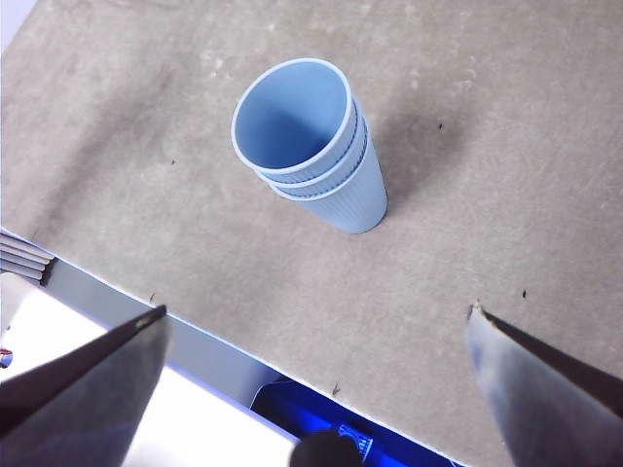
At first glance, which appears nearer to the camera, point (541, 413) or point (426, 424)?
point (541, 413)

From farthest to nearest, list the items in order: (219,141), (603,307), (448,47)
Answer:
(219,141) > (448,47) > (603,307)

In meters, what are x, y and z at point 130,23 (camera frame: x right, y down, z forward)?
(-0.274, -0.303, 0.641)

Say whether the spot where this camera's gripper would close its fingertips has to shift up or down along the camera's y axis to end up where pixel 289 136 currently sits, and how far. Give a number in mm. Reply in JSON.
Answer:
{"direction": "up", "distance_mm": 97}

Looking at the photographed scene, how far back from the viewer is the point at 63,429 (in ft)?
0.274

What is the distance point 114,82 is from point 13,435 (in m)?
0.631

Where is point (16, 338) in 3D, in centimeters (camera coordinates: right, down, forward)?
(-34.5, 12.1, 50.0)

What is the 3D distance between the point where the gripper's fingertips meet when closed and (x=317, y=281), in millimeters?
259

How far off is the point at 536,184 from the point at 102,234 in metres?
0.456

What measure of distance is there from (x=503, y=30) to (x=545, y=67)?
2.28 inches

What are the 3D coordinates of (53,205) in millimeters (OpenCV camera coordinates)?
(-341, -34, 565)

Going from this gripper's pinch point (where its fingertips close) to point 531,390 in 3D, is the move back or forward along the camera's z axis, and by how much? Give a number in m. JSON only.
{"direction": "back", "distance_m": 0.034}

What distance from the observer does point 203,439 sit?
38.3cm

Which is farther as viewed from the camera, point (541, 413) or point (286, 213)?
point (286, 213)

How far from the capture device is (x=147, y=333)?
0.113m

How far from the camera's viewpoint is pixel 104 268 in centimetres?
49.4

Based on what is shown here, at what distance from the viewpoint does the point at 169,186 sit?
501 millimetres

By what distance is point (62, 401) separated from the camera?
8.3 centimetres

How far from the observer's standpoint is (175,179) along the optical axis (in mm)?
501

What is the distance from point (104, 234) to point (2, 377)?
191 millimetres

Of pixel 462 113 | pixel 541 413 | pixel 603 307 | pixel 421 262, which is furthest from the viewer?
pixel 462 113

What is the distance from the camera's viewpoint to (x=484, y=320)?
0.395 feet

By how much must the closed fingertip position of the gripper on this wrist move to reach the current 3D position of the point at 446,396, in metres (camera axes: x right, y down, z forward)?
(0.093, 0.094, 0.188)

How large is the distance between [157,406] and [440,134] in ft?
1.182

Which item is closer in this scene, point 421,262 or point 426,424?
point 426,424

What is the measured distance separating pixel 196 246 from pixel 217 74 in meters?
0.221

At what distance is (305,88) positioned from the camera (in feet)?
0.973
